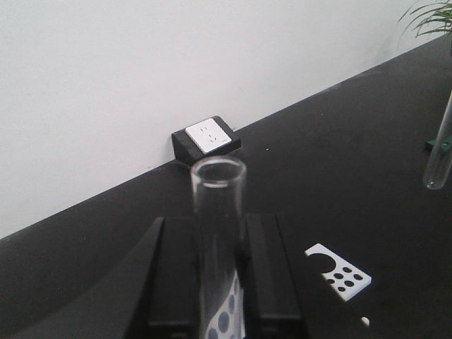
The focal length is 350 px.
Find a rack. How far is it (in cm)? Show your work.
Location: (338, 272)
Edge pixels: (318, 243), (359, 292)
Span in pixels = sqrt((359 - 318)**2 + (292 - 243)**2) = 64 px
Real span ~ 6.9 cm
Distance = focal length * real span / span in pixels = 350 * 6.9 / 64 = 37.7 cm
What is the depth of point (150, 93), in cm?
77.4
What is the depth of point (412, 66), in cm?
131.4
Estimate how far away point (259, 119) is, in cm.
103.2
